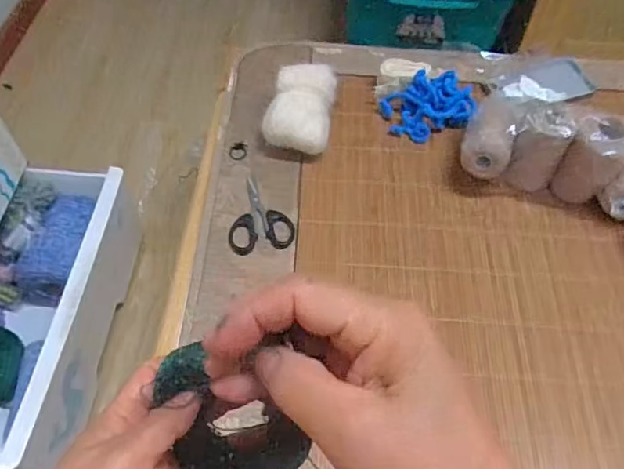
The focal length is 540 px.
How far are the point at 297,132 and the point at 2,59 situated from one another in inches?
55.85

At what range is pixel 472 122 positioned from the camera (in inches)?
26.27

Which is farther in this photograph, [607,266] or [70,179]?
[70,179]

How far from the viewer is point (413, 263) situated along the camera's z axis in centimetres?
62.8

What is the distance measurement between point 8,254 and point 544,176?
3.121ft

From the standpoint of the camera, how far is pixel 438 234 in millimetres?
654

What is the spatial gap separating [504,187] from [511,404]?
0.270 m

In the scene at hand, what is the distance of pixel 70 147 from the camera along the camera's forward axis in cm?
149.4

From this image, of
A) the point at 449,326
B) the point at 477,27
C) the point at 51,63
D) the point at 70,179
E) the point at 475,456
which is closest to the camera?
the point at 475,456

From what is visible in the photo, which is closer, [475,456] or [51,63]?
[475,456]

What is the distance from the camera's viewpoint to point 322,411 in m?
0.202

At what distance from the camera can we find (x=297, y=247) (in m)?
0.639

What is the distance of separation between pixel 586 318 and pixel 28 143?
1457mm

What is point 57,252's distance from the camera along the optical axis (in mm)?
1036

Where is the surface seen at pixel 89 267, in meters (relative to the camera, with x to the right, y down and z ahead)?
(-0.396, 0.059, 0.954)

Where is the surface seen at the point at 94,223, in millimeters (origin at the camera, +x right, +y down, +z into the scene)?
(-407, -20, 1001)

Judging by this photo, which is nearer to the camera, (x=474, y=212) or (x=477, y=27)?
(x=474, y=212)

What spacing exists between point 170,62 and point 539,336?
1.455 meters

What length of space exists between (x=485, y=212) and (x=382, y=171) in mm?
137

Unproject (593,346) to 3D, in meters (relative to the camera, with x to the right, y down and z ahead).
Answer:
(0.295, 0.117, 0.583)

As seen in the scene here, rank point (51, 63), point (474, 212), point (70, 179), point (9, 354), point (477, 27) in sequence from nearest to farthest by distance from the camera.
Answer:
point (474, 212), point (9, 354), point (70, 179), point (477, 27), point (51, 63)

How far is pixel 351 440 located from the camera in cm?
19.1

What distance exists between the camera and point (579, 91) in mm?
773
